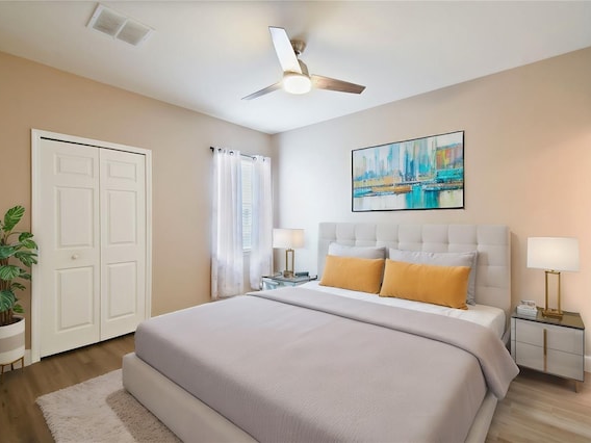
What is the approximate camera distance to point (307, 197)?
14.5 ft

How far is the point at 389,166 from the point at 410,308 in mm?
1762

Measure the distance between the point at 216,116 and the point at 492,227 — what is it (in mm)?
3610

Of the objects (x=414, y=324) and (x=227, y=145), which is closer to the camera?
(x=414, y=324)

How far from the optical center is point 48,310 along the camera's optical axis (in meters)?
2.88

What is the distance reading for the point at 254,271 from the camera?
452 centimetres

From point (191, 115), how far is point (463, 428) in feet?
13.4

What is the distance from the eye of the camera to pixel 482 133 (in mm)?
2852

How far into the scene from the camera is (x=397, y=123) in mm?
3444

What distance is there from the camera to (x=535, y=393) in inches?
83.1

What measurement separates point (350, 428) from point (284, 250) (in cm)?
375

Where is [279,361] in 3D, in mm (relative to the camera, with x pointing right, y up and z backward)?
(-81, -731, -1537)

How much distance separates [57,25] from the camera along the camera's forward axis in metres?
2.28

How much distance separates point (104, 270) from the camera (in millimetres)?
3233

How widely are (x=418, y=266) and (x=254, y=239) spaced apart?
257cm

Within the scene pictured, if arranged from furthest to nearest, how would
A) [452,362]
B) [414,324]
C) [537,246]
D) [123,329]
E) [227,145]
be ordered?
[227,145] > [123,329] > [537,246] > [414,324] > [452,362]

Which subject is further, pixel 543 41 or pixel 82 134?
pixel 82 134

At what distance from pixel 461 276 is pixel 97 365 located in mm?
3339

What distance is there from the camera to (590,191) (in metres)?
2.32

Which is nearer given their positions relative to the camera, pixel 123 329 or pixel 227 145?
pixel 123 329

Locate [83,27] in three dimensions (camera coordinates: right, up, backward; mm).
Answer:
(-1594, 1467, -2294)

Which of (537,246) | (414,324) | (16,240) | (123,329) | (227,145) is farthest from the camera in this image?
(227,145)

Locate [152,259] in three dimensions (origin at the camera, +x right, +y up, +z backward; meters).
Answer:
(-1.70, -0.45, -3.58)
